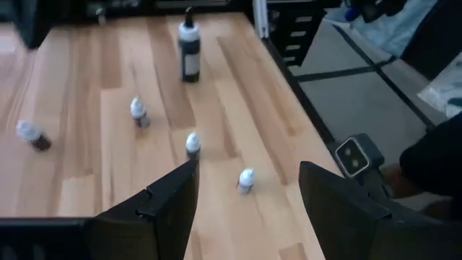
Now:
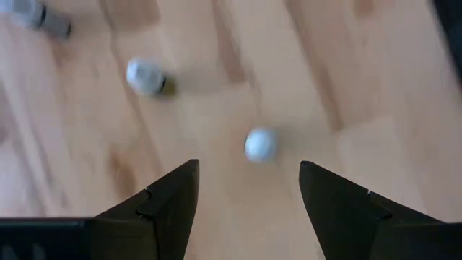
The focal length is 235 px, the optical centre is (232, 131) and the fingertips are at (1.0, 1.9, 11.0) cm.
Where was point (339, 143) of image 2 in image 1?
[286, 193]
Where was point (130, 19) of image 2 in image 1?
[181, 124]
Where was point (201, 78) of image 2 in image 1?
[214, 153]
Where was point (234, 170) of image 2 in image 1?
[231, 203]
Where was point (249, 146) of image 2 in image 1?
[241, 179]
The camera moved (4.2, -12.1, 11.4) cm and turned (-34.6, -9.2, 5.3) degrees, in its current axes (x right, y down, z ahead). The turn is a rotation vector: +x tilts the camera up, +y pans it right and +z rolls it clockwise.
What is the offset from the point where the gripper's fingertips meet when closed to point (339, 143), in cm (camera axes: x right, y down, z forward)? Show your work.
Same point in image 1: (286, 193)
Lens distortion: small
Corrected for the turn = (286, 193) rotated by (34.6, 9.2, -5.3) degrees = (330, 38)
Disparity in y = 38 - 143 = -105 px
Pixels from centre = 38 - 131 = -93 px
Depth = (focal length * move down - pixels from centre * move ahead) / disparity = (235 * (-12.1) - (-93) * 11.4) / (-105) = (-2843.5 - (-1060.2)) / (-105) = -1783.3 / (-105) = 17.0 cm
Right of the camera = (x - centre x) * depth / focal length = (339 - 232) * 17.0 / 235 = 7.7 cm
Down from the camera = (y - centre y) * depth / focal length = (143 - 131) * 17.0 / 235 = 0.9 cm
From the fingertips = (right, down, depth) - fingertips = (7.7, 0.9, 17.0) - (1.0, 1.9, 11.0) = (6.7, -1.0, 6.0) cm
Would the fingertips close on that exact spot? no
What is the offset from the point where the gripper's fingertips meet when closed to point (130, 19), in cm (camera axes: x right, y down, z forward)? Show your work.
Same point in image 1: (181, 124)
Lens distortion: small
Corrected for the turn = (181, 124) rotated by (34.6, 9.2, -5.3) degrees = (205, -35)
Disparity in x = 205 - 130 = 75 px
Pixels from centre = 205 - 232 = -27 px
Depth = (focal length * move right - pixels from centre * move ahead) / disparity = (235 * 4.2 - (-27) * 11.4) / 75 = (987 - (-307.8)) / 75 = 1294.8 / 75 = 17.3 cm
Right of the camera ~ -7.6 cm
Down from the camera ~ -8.4 cm
From the fingertips = (right, down, depth) - fingertips = (-7.6, -8.4, 17.3) - (1.0, 1.9, 11.0) = (-8.6, -10.3, 6.3) cm
Would the fingertips close on that exact spot? no
